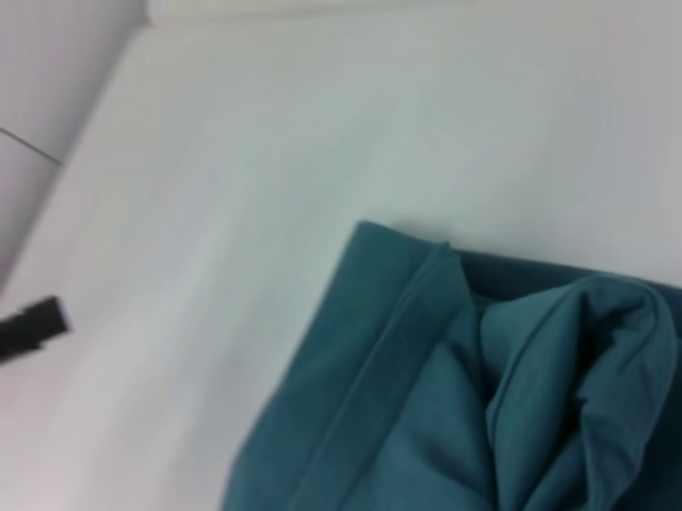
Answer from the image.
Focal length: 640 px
Pixel [193, 243] has a depth from the camera of 0.494 metres.
Comparing how far pixel [628, 80] and pixel [310, 73] are from the camera, the farther is pixel [310, 73].
Along the camera's viewing axis, pixel [335, 335] is 0.367 metres out.
